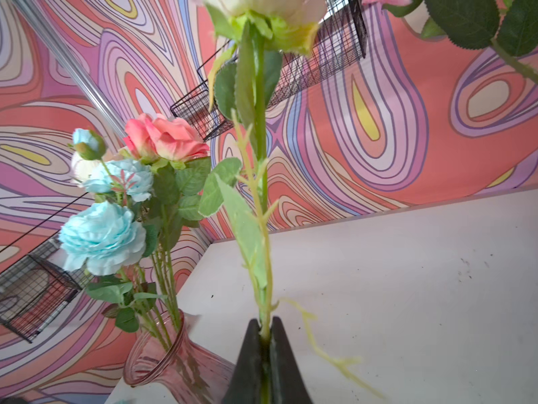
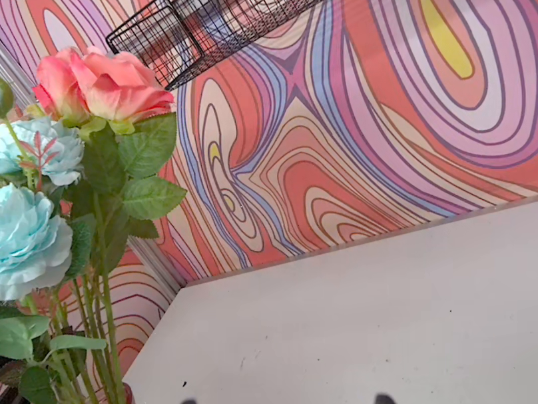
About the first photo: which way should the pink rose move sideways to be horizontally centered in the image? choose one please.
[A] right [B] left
[A]
